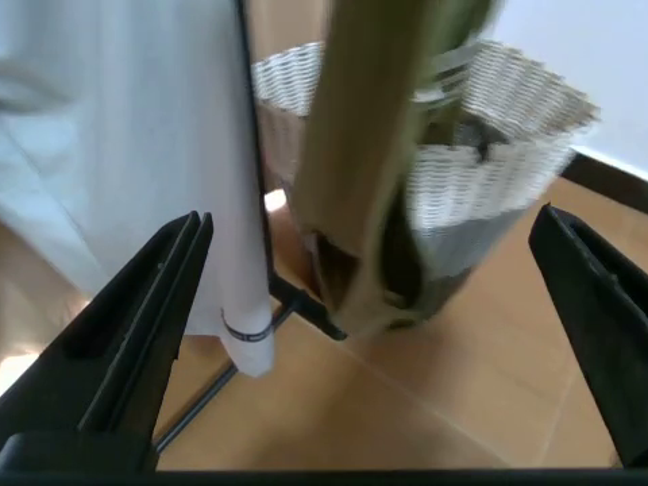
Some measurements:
From the camera, how far is the spot at pixel (68, 250), in millimetres? Number only. 478
Is the spot at pixel (238, 351) or the spot at pixel (284, 80) the nearer one? spot at pixel (238, 351)
The spot at pixel (292, 266) — depth, in millimetres? Number only. 946
How far from the camera would you say the spot at pixel (172, 161) is, in millimetres? Number only. 411
dist the spot at pixel (68, 250) to the spot at pixel (292, 266), in millimetres? Number only. 513
